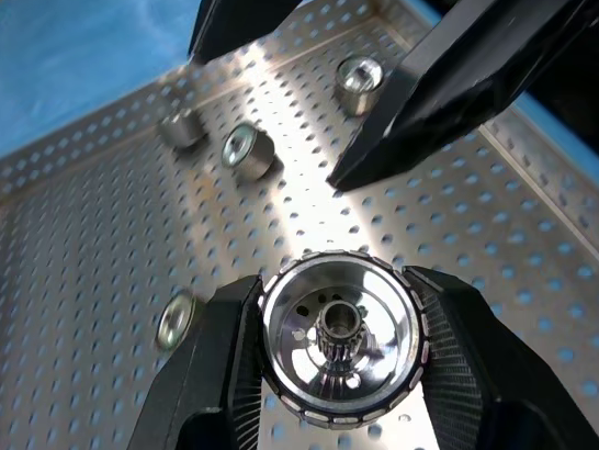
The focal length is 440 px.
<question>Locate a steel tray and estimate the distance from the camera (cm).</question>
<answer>(74, 290), 30.7 cm</answer>
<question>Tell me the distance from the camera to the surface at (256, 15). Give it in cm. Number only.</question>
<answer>14.0</answer>
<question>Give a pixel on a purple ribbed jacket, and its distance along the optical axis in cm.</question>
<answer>Can't see any purple ribbed jacket</answer>
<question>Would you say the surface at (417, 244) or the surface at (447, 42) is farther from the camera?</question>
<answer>surface at (417, 244)</answer>
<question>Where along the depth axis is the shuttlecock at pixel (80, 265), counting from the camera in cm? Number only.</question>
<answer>No shuttlecock in this image</answer>
